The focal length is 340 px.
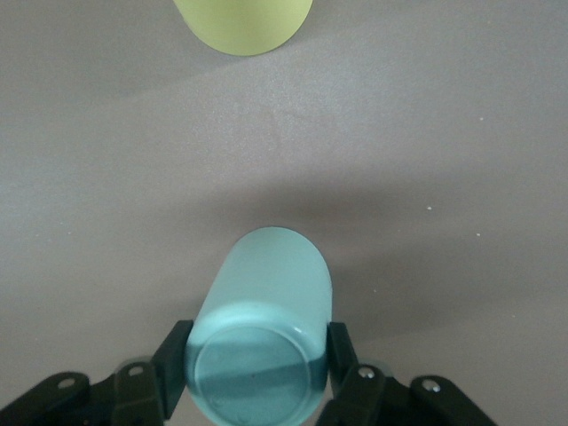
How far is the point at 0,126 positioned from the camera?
0.669 feet

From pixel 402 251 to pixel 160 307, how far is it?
152mm

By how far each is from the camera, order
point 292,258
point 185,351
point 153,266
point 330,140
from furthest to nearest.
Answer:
point 153,266
point 330,140
point 292,258
point 185,351

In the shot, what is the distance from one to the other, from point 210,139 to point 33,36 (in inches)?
4.59

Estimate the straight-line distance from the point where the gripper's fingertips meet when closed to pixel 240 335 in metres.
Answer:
0.04

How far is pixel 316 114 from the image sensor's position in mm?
190

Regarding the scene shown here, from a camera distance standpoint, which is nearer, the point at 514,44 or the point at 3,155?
the point at 514,44

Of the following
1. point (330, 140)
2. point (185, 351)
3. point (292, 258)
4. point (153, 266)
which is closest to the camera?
point (185, 351)

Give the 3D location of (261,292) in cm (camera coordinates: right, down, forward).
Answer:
(-1.0, 3.0, 13.3)

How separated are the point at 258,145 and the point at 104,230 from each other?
109 millimetres

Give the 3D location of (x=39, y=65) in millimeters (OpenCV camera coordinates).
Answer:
(-142, -86, 196)

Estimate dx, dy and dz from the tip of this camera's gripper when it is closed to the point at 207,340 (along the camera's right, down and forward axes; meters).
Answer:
(-0.018, -0.014, -0.040)

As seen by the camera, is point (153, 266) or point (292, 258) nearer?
point (292, 258)

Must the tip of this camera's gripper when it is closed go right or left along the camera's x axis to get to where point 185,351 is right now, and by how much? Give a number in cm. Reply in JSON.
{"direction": "left", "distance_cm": 2.7}

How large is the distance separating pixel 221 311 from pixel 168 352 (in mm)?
26

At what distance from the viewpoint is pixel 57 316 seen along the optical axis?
8.74 inches

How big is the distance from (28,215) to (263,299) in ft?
0.58

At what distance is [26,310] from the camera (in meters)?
0.22

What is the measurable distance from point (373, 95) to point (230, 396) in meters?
0.16

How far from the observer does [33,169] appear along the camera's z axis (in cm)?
20.7

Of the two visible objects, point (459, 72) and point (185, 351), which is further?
point (459, 72)

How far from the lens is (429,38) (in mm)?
179

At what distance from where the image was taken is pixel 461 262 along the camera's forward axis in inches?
7.75

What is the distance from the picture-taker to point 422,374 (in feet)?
0.69

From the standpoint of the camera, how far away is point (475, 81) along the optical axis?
7.11 inches

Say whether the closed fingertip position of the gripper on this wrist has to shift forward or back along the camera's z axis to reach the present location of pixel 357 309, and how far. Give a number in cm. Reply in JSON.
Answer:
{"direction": "forward", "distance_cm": 4.2}

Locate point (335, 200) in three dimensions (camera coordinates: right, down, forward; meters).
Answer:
(0.028, -0.008, 0.196)
